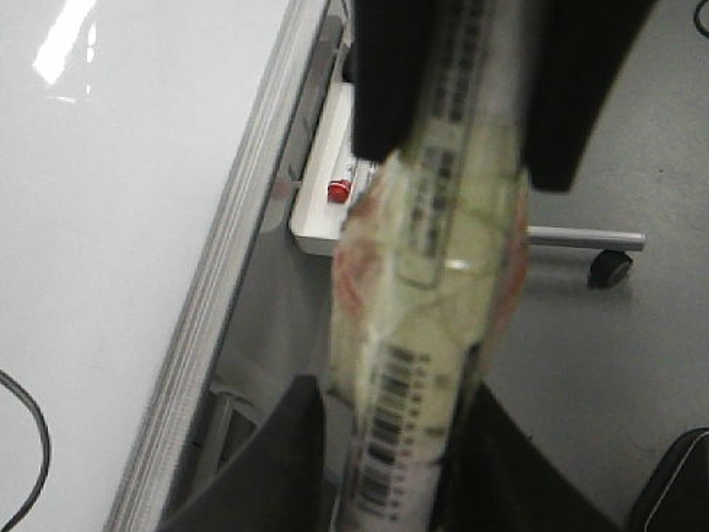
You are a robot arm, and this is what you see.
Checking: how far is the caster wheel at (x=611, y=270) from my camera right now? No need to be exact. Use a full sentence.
Looking through the camera, the caster wheel at (x=611, y=270) is about 1126 mm away.
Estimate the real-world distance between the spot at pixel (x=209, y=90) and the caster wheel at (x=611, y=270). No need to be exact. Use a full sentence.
The 3D distance between the spot at pixel (x=209, y=90) and the caster wheel at (x=611, y=270) comes to 941 mm.
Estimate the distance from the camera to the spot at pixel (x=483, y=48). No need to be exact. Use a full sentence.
Measured from the camera, the spot at pixel (x=483, y=48) is 77 mm away.
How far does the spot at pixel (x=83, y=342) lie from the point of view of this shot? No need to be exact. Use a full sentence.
The camera's distance to the spot at pixel (x=83, y=342) comes out to 261 mm.
